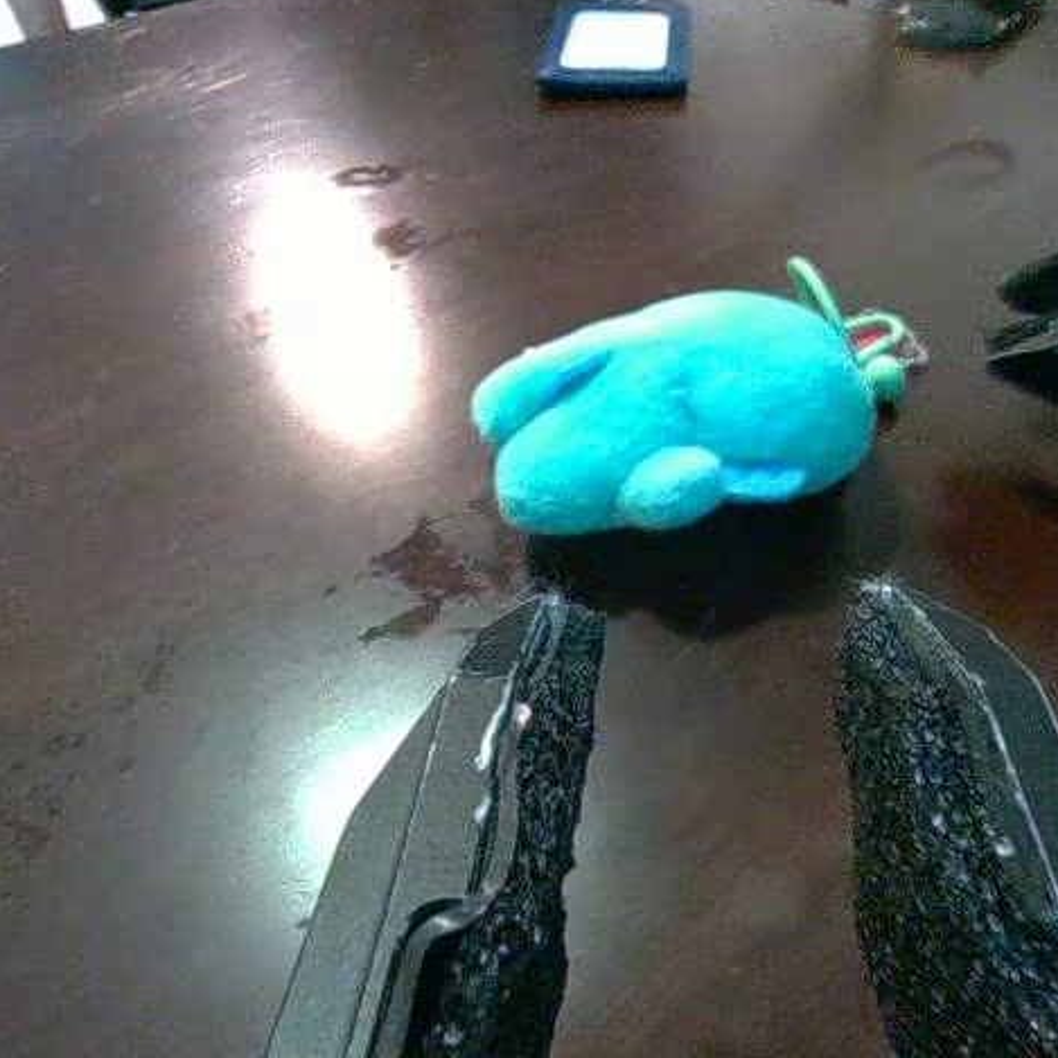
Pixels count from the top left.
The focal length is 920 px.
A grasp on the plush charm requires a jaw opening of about 2 in.
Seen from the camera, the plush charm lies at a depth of 8 in.
